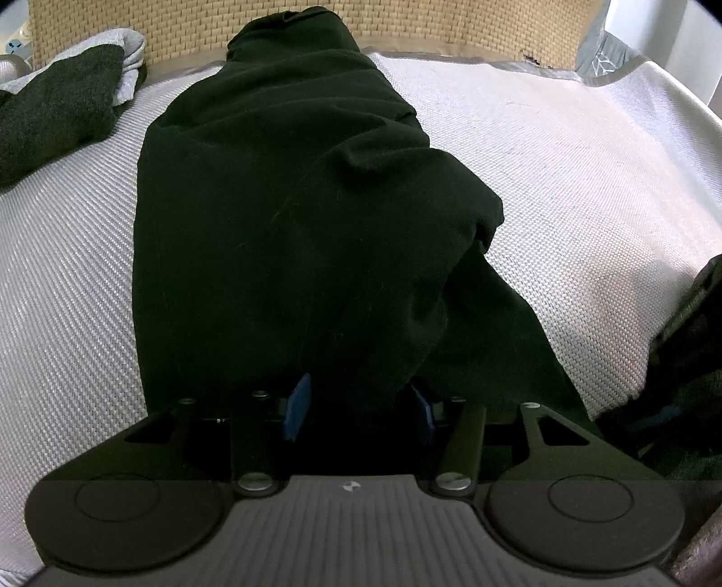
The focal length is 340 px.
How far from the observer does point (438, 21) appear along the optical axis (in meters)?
0.390

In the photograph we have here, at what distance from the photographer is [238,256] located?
0.516ft

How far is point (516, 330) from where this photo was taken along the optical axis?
155 mm

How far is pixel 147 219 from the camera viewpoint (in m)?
0.160

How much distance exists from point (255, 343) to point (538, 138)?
36.4 centimetres

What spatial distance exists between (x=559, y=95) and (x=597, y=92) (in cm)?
23.0

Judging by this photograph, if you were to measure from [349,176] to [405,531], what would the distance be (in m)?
0.160

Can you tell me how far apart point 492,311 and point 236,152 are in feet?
0.581

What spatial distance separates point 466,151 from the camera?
10.90 inches

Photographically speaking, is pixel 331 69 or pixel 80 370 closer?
pixel 80 370

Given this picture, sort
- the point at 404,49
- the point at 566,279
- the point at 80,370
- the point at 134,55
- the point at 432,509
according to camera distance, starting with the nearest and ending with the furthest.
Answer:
the point at 432,509 → the point at 80,370 → the point at 566,279 → the point at 134,55 → the point at 404,49

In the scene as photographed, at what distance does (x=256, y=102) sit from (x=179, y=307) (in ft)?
0.532

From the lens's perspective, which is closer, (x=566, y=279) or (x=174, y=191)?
(x=174, y=191)

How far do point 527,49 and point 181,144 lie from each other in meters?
0.620

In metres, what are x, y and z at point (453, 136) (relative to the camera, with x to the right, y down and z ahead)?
(0.091, -0.158, 0.287)

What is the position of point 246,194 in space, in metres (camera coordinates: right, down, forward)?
(-0.063, -0.059, 0.174)

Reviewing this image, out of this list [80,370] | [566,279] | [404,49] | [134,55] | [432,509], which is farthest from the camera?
[404,49]

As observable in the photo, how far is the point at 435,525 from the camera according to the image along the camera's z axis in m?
0.047

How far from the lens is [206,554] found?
0.037 meters

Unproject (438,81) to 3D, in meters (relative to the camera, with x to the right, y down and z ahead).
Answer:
(0.101, -0.278, 0.351)

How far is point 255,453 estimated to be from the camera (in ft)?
0.213

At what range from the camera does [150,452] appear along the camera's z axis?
2.30 inches

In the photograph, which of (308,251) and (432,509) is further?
(308,251)
